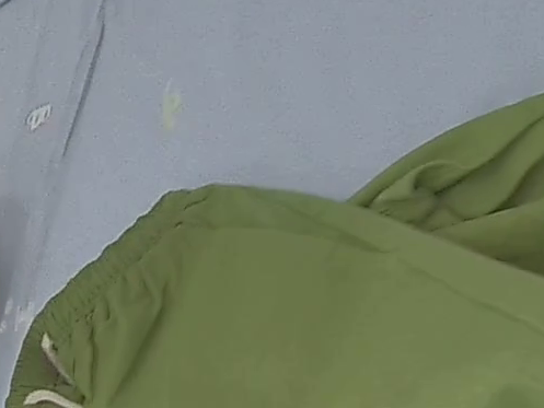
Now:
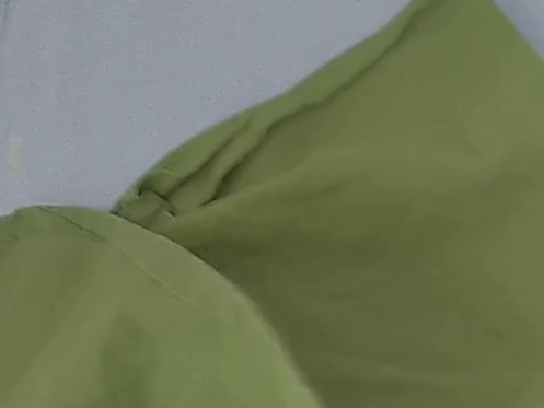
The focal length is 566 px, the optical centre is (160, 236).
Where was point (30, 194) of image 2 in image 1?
[197, 170]
